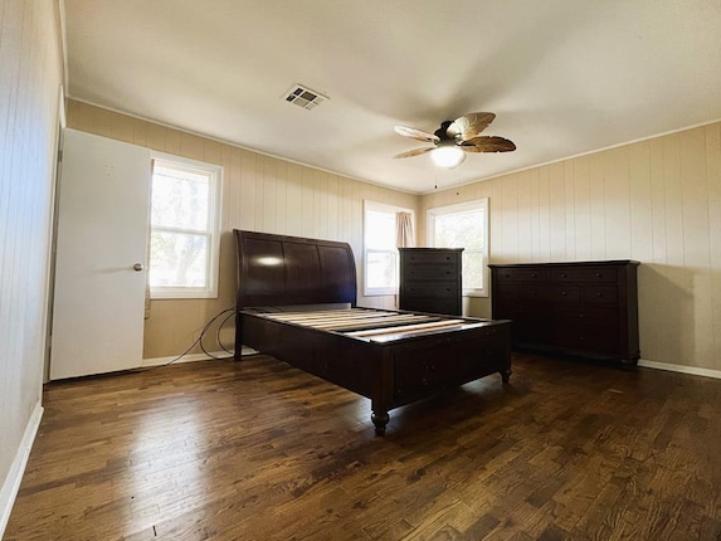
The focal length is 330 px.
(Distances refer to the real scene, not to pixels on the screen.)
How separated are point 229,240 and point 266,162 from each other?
110 centimetres

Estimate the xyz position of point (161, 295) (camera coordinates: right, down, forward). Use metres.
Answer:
(-2.03, 0.25, 3.36)

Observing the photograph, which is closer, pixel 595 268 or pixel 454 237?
pixel 595 268

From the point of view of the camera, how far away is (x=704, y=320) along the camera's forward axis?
10.1ft

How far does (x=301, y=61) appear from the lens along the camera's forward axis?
234 centimetres

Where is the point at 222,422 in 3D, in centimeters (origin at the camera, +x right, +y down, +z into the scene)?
(-85, 93, 202)

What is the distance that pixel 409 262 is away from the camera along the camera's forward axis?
461 centimetres

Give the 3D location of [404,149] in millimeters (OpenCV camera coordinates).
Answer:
(526, -1445, 3848)

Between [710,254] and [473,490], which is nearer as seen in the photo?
[473,490]

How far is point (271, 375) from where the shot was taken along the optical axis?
3.06 m

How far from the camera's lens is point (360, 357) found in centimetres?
200

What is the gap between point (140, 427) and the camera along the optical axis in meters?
1.94

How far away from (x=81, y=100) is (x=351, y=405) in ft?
11.7

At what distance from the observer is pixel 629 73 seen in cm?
238

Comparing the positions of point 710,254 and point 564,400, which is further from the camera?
point 710,254

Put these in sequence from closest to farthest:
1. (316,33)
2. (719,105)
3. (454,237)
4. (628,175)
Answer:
1. (316,33)
2. (719,105)
3. (628,175)
4. (454,237)

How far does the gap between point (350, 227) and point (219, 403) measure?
3.14 metres

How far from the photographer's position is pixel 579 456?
163 cm

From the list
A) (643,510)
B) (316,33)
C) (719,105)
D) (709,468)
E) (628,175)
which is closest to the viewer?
(643,510)

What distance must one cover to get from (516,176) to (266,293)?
368cm

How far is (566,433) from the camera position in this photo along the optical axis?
187 cm

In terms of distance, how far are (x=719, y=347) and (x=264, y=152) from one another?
514cm

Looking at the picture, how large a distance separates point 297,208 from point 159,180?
5.14 ft
